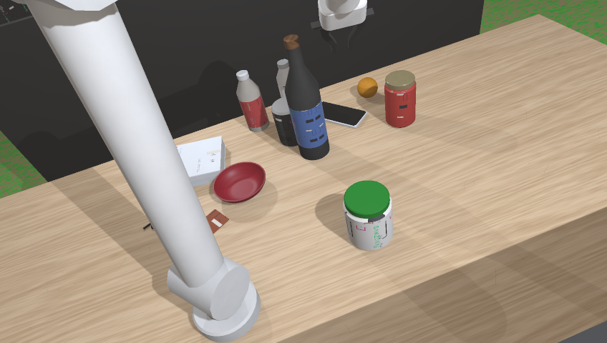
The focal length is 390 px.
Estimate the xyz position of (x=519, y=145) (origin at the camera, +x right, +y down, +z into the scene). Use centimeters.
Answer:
(48.1, -5.8, 87.3)

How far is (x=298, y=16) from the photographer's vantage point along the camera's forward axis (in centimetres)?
130.2

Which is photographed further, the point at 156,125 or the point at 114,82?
the point at 156,125

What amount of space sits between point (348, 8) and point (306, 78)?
20.0 cm

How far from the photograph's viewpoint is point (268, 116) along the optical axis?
112.4 centimetres

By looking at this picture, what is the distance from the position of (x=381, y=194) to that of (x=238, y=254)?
1.040 ft

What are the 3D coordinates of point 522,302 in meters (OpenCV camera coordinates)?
(0.354, 0.212, 0.632)

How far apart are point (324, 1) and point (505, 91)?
0.60m

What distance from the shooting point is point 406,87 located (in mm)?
901

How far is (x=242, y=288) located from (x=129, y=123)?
0.34 meters

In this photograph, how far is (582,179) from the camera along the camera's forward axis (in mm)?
778

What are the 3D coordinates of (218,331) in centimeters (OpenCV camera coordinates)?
(-14.1, 26.7, 65.3)

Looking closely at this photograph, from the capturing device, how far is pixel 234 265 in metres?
0.61

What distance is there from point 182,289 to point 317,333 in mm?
234

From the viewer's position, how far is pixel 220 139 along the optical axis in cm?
102.9

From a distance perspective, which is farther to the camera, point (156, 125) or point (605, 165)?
point (605, 165)

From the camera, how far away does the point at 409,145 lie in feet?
3.07

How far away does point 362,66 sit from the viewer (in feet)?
4.95

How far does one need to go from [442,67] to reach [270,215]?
0.68 meters

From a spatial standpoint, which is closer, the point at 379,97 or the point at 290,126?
the point at 290,126

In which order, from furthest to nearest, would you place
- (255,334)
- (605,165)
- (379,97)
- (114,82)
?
(379,97)
(605,165)
(255,334)
(114,82)

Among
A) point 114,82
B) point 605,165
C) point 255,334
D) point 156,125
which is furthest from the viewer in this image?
point 605,165

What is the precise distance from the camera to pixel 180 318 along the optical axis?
2.369ft
